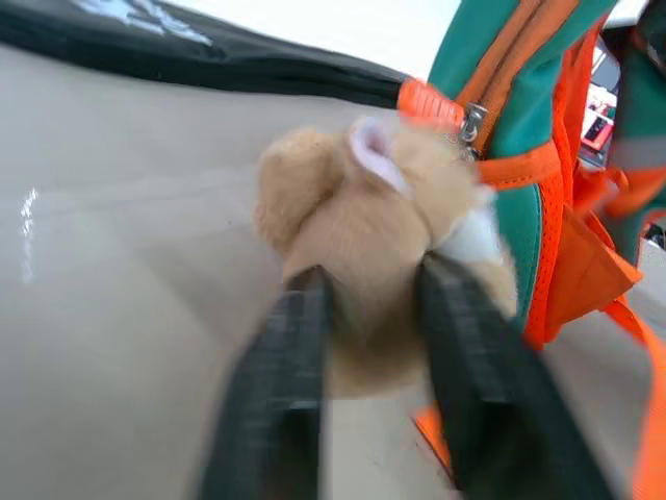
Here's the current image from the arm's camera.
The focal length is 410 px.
Q1. I'm trying to figure out if the toy seen at (375, 199) or the spot at pixel (3, 273) is closer to the camera. Which?
A1. The toy seen at (375, 199)

Q2. How far from the camera would you say the spot at pixel (55, 55) is?
A2. 35.4 cm

Q3. Seen from the camera, which is farther off, the spot at pixel (455, 340) or the spot at pixel (148, 152)?
A3. The spot at pixel (148, 152)

Q4. As seen in the photo, which lies farther from the camera: the spot at pixel (328, 145) or the spot at pixel (156, 57)?
A4. The spot at pixel (156, 57)

Q5. What is the depth value of the spot at pixel (93, 242)?
A5. 20.1 cm

